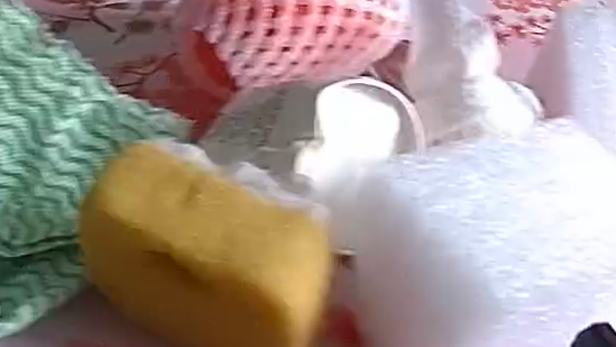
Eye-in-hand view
To crop this photo so the white foam block @ (495, 246) is cut out but the yellow sponge stays in, which side should be trimmed: left or right?
right
Should the operator aim the camera further left or right to frame the yellow sponge in the middle?
left
To slip past the white foam block @ (495, 246) without contact, should the gripper travel along the right or left part of the frame?
left
